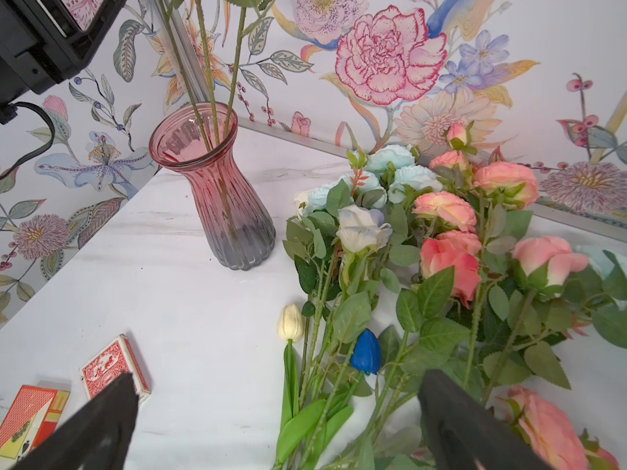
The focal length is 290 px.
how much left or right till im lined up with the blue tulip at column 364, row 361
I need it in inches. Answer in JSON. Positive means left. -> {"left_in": -3.8}
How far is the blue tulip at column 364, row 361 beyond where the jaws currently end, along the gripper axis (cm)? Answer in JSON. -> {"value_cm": 16.3}
